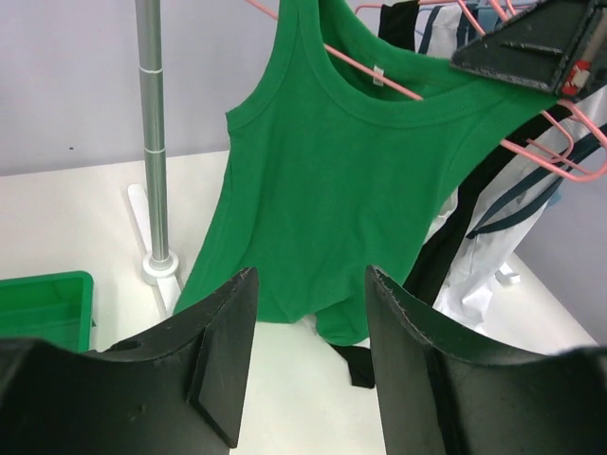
Q1. Which is closer to where the photo was taken from, point <353, 232> or point <222, 349>?
A1. Point <222, 349>

Q2. Distance of point <231, 32> relative to point <353, 232>? A rough figure will do.
A2. 46 cm

Q3. From the camera's point of view, is point <255, 410> or point <385, 300> farther away?
A3. Point <255, 410>

Q4. How far would I have to move to get from point <255, 410> to point <411, 177> in a straight line? A rough figure will do.
A4. 37 cm

Q5. Tell me: point <411, 177> or point <231, 32>, which is nearer the camera?
A5. Point <411, 177>

Q6. How far from the camera would you say point <371, 45> is? A rough figure will do.
A6. 33 cm

Q7. How far are point <385, 300> and point <222, 349> from each other? A rough figure will do.
A7. 5 cm

